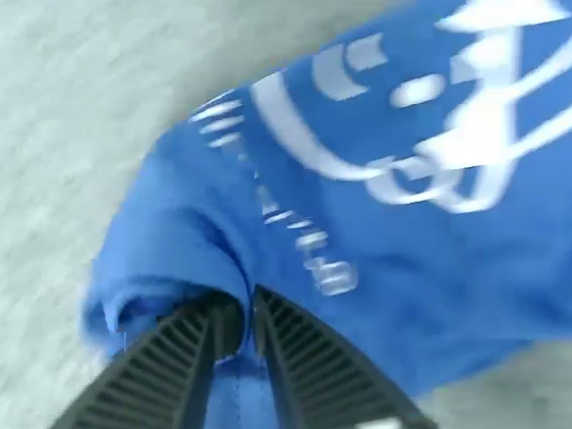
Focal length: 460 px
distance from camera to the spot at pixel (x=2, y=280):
21.8 cm
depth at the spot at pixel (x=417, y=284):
17.2 cm
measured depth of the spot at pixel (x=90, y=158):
20.5 cm
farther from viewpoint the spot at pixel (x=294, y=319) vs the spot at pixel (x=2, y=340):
the spot at pixel (x=2, y=340)
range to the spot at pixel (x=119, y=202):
20.6 cm
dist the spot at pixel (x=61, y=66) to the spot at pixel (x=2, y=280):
10.6 cm
